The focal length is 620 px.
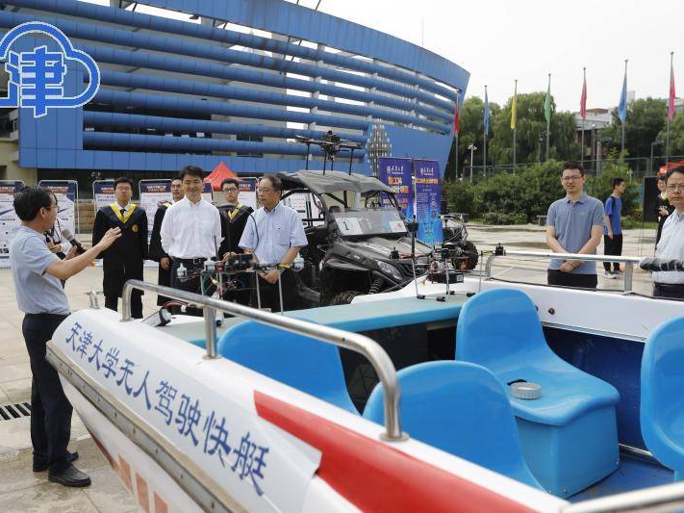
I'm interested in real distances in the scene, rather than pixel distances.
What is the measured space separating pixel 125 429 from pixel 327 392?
0.88m

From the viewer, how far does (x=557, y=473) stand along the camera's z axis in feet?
9.08

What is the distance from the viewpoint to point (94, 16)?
93.9 feet

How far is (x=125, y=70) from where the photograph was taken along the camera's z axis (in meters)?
34.0

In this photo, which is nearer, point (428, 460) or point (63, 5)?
point (428, 460)

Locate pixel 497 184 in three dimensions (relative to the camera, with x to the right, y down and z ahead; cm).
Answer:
(879, -407, 3512)

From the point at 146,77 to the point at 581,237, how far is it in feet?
98.9

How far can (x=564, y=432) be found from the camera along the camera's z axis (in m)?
2.79

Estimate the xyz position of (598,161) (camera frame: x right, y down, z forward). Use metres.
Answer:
(14.42, -5.35, 35.04)

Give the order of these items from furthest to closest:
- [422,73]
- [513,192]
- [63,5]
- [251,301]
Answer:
[422,73] > [513,192] > [63,5] > [251,301]

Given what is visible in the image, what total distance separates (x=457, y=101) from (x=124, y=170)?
31.3 meters

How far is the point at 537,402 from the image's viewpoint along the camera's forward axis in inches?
116

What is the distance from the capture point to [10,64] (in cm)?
1160

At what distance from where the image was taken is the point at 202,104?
33652 mm

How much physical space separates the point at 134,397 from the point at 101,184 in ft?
46.6

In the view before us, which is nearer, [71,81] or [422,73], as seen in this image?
[71,81]

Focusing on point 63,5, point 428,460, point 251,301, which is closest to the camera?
point 428,460

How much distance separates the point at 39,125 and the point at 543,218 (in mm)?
24188

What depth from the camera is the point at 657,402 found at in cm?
252

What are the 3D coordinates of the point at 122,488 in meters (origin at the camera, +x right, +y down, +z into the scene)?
(-1.27, 1.35, 3.59)

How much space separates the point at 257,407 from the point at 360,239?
19.2 feet

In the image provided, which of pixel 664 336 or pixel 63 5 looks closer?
pixel 664 336

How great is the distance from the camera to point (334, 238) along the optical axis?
24.6ft
